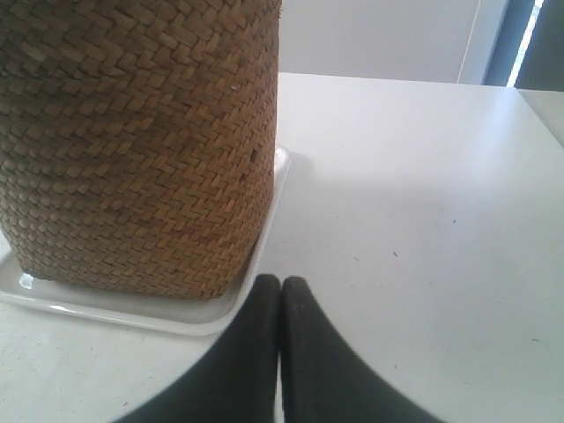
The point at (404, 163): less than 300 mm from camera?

No.

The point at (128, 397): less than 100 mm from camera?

No.

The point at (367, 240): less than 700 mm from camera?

Yes.

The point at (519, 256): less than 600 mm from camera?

Yes.

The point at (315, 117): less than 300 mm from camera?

No.

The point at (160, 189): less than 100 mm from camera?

No.

